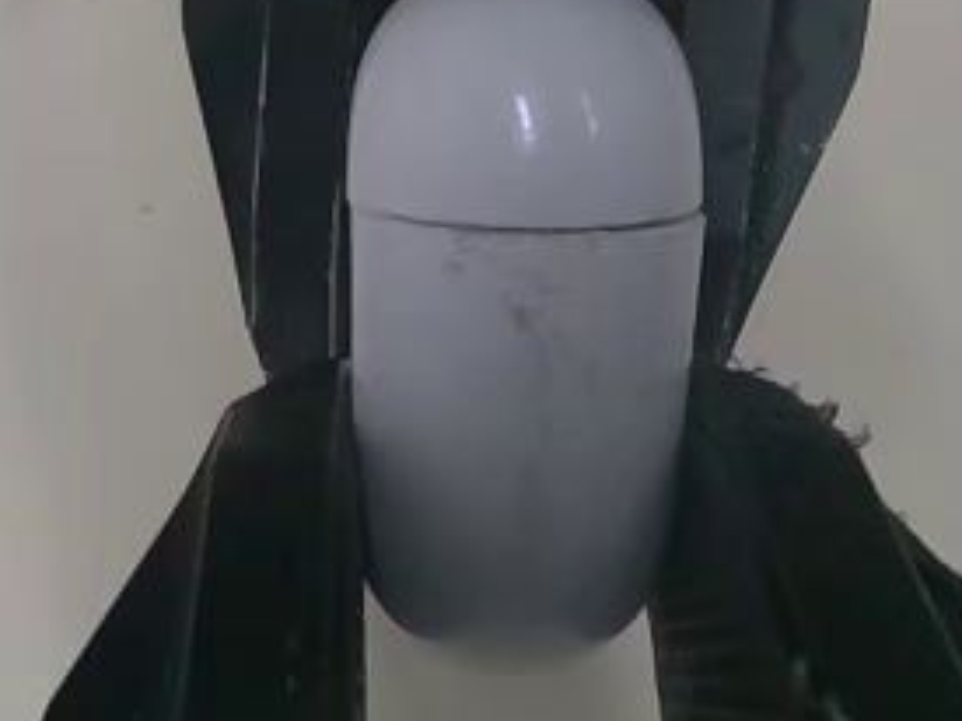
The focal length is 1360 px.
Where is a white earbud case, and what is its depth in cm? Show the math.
Pixel: (522, 334)
Edge pixels: (350, 308), (692, 301)
Apparent size = √((692 − 350)² + (308 − 301)²) = 342 px
Physical size ≈ 2.0 cm
Distance = focal length × physical size / apparent size = 1360 × 2.0 / 342 = 8.0 cm
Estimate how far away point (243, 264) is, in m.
0.104
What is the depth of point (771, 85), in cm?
9.9
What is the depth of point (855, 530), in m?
0.071
